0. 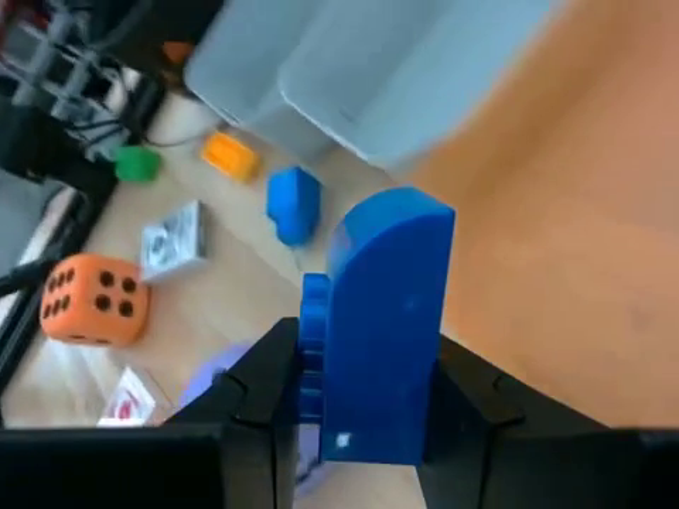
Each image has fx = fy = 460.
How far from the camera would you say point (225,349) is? about 15.3 in
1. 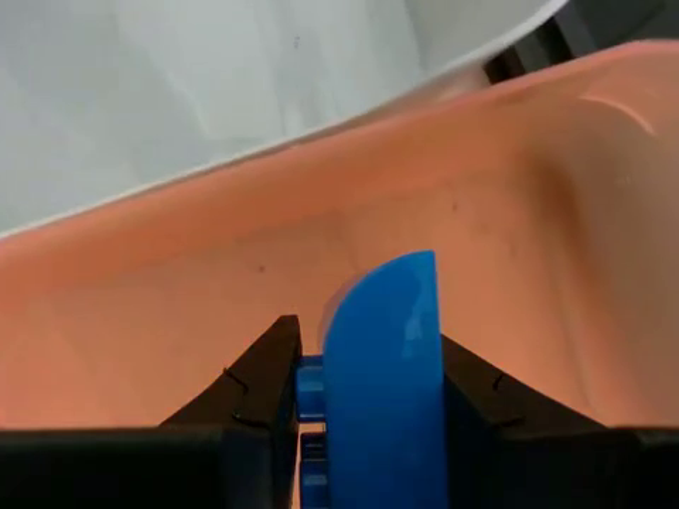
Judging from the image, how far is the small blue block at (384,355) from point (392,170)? about 3.2 in
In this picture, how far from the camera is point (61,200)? about 5.5 in
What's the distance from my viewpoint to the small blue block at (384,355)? about 2.9 in
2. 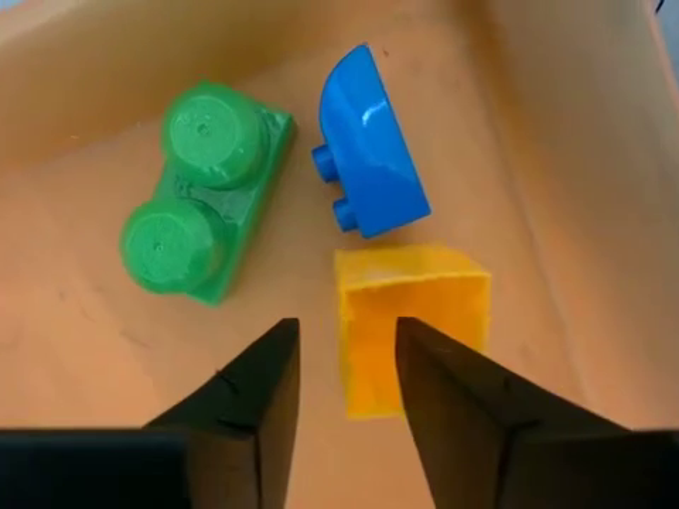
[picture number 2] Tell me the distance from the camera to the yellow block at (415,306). about 4.5 in
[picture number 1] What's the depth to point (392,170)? about 5.6 in
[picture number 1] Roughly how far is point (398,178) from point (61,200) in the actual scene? about 4.3 in
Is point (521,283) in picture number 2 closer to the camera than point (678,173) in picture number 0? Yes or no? yes
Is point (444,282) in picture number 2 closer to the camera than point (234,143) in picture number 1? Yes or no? yes
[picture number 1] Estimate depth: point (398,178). about 5.6 in
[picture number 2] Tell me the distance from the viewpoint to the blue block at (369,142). about 4.8 in
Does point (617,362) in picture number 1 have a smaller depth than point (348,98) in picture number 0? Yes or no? yes
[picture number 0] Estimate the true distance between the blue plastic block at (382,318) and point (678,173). about 9.3 in
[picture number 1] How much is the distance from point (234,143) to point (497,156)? about 3.2 in
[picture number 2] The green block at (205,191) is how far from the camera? about 5.2 in
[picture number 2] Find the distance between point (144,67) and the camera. about 5.2 in
